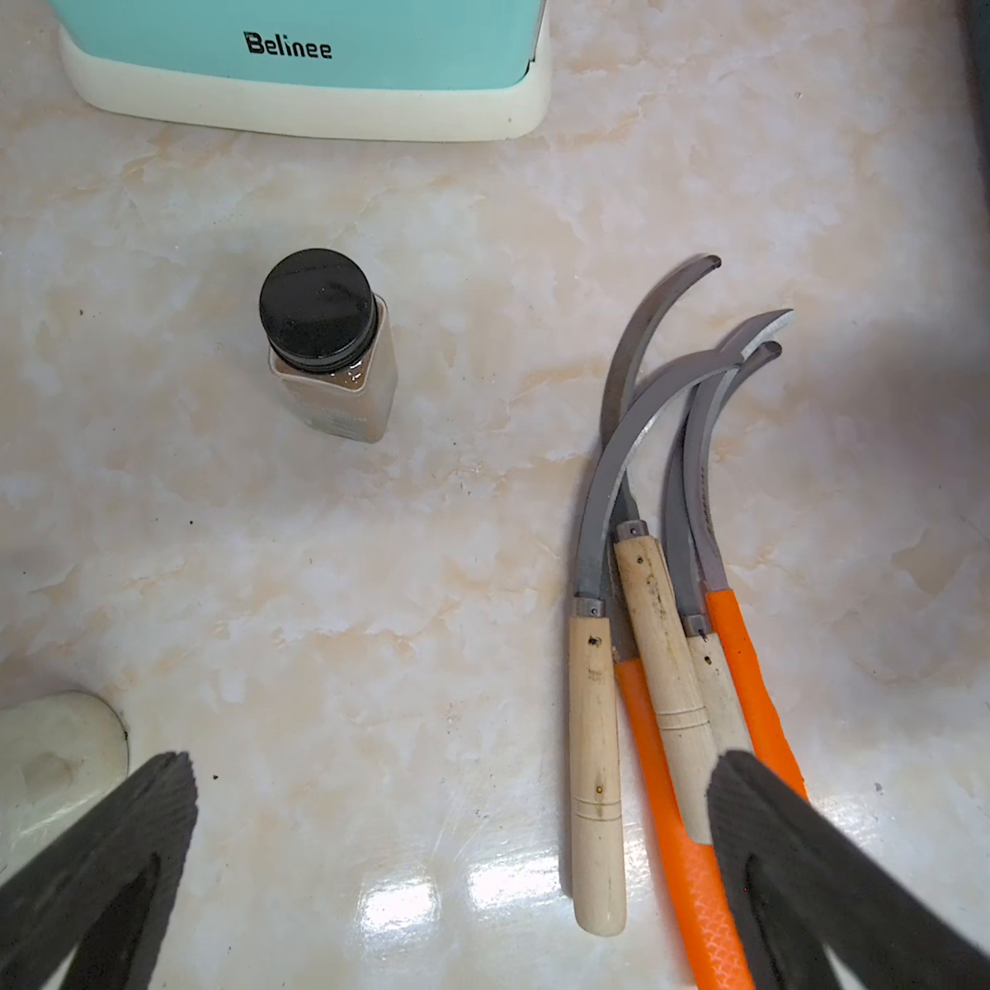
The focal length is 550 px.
**Question:** Please say if the pale handle located at (x=596, y=754) is on the left or right of the tool.
**Answer:** Right

**Question:** After going 20 cm forward, am I still short of the pale handle located at (x=596, y=754)? Return a boolean.
**Answer:** False

**Question:** Relative to the gripper, where exactly is the spice bottle: left/right, above/below, ahead/behind?
**Answer:** 4.3 cm to the left, 4.4 cm up, 14.2 cm forward

